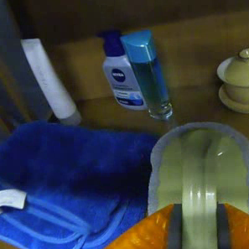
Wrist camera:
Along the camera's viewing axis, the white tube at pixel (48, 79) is 14.8 inches out.
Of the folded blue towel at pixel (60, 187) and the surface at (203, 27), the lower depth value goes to the folded blue towel at pixel (60, 187).
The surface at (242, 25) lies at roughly 12.7 inches from the camera.
